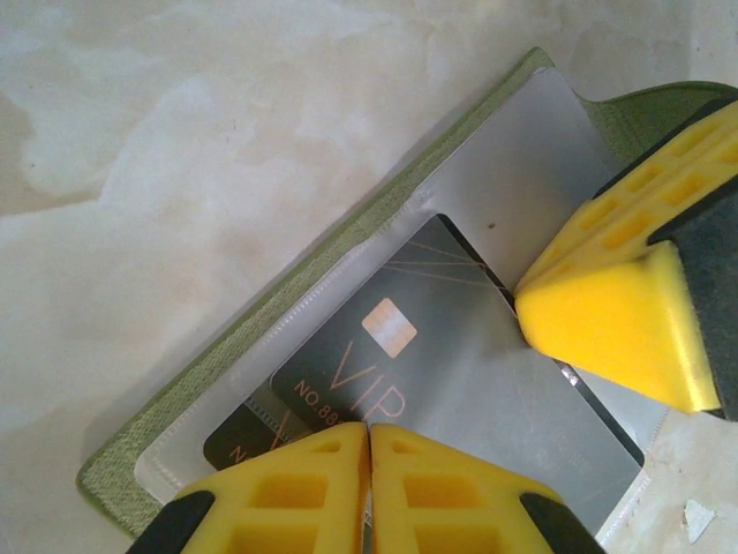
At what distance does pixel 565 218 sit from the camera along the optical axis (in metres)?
0.13

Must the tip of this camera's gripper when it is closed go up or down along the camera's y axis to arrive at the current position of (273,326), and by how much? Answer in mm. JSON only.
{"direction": "up", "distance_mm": 25}

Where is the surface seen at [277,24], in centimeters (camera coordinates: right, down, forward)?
(-1.9, -5.9, 10.4)

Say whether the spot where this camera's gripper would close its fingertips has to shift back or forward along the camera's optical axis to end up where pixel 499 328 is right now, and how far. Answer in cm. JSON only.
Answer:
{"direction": "forward", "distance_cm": 1.9}

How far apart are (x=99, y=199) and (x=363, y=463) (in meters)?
0.07

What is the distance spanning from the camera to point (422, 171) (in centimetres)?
11.5

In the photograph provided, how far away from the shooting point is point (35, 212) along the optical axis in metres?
0.08

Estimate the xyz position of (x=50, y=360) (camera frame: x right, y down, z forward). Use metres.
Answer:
(-0.055, 0.014, 0.080)

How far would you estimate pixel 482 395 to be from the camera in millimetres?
108

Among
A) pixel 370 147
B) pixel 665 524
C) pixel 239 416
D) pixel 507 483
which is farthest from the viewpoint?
pixel 665 524

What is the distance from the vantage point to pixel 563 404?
0.12 metres

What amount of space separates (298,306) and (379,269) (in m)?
0.02

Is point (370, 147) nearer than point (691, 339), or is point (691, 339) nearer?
point (691, 339)

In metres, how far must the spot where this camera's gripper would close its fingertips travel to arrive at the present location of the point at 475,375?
0.03

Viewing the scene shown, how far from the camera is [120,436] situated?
0.271 feet

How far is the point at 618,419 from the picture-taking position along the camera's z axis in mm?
128

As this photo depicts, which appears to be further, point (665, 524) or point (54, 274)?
point (665, 524)

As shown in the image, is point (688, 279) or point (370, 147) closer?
point (688, 279)

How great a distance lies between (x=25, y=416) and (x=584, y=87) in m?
0.17

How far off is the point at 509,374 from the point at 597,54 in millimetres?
113

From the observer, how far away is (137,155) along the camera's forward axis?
0.292 ft

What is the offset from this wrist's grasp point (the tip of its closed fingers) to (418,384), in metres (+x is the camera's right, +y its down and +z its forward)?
(0.012, -0.011, 0.008)

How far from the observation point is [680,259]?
7.3cm

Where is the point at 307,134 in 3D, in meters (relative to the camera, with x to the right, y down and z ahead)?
(-0.012, -0.034, 0.104)

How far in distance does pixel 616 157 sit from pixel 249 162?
115 mm

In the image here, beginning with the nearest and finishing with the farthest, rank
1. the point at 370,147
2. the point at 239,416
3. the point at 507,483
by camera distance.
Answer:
1. the point at 507,483
2. the point at 239,416
3. the point at 370,147
